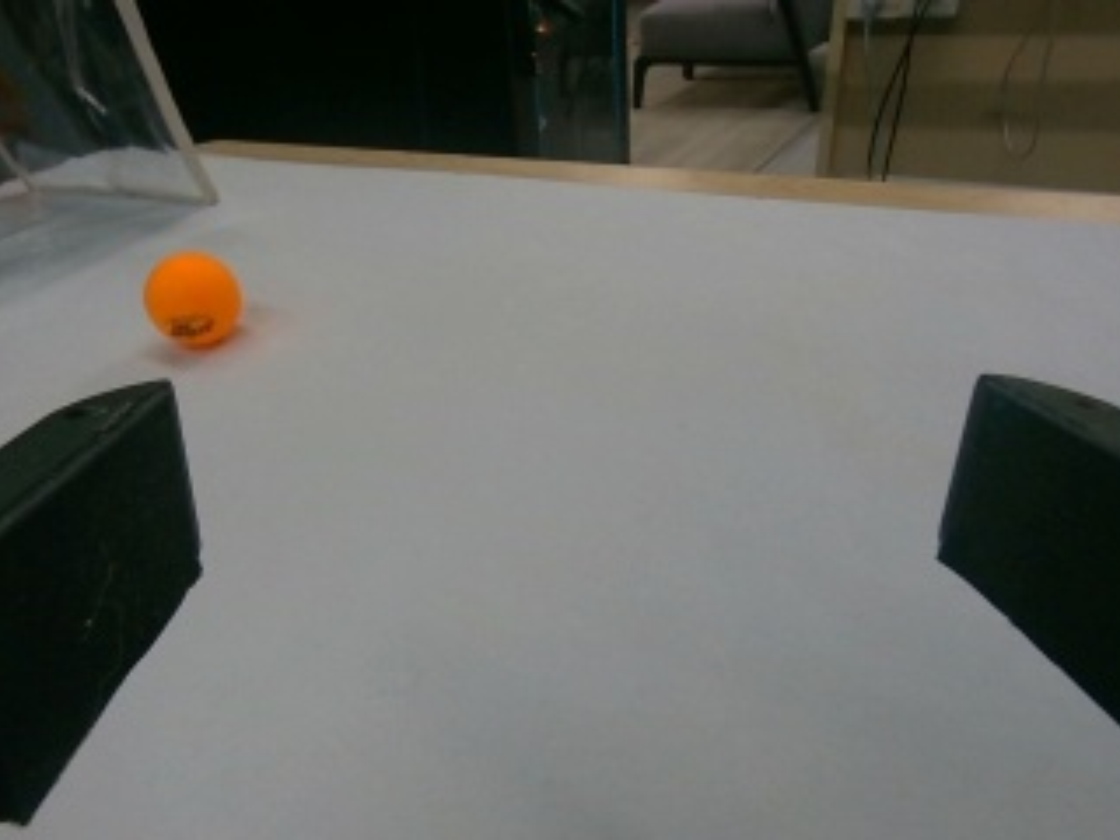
(1) Suppose the ball gets nudged to the right in the picture; would it end up more centred?
Solution: yes
(2) If a curtain were drawn across the photo starting from the right edge, would the ball be hidden before the centre is?
Solution: no
